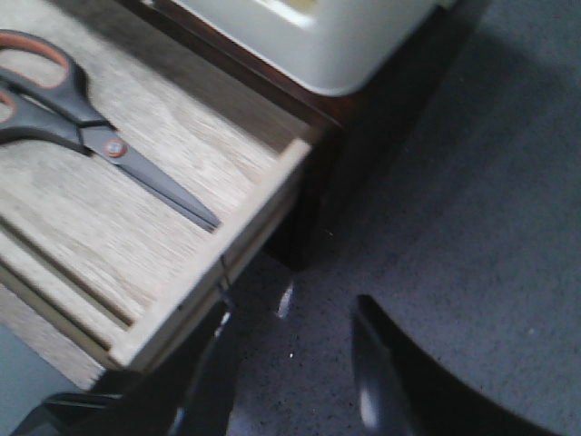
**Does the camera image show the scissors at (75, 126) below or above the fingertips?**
Above

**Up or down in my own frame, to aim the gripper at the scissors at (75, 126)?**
Up

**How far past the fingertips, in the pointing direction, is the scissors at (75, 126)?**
15.2 cm

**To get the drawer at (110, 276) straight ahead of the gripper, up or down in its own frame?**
Down

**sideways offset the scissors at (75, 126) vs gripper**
Left 12.0 cm

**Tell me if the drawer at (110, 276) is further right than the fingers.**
No

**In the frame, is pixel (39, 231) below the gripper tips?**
No

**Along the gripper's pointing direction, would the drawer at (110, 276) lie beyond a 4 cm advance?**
Yes

